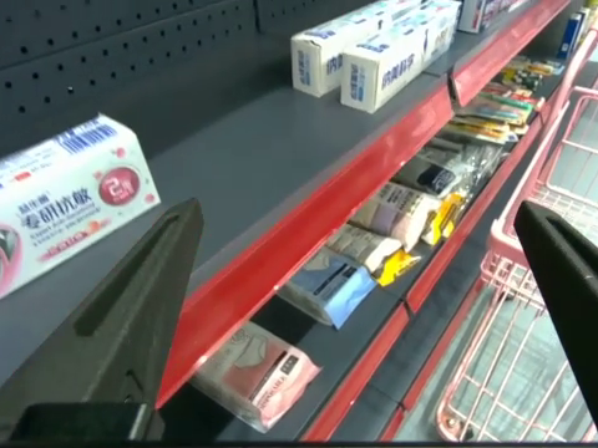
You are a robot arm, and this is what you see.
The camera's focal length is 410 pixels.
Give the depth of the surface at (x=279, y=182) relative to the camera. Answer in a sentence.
The camera sees the surface at (x=279, y=182) at a depth of 31.4 cm.
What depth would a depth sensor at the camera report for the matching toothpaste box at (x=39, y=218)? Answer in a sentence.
Seen from the camera, the matching toothpaste box at (x=39, y=218) lies at a depth of 25.2 cm.
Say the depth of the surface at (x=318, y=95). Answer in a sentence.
The camera is separated from the surface at (x=318, y=95) by 42.5 cm.
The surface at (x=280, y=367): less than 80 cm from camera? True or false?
true
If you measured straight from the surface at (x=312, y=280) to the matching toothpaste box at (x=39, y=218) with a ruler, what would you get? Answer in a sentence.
A straight line from the surface at (x=312, y=280) to the matching toothpaste box at (x=39, y=218) would be 51.2 cm long.
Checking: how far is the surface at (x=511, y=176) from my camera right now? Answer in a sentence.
The depth at the surface at (x=511, y=176) is 118.3 cm.
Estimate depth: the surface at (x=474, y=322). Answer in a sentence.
The picture puts the surface at (x=474, y=322) at a depth of 124.1 cm.
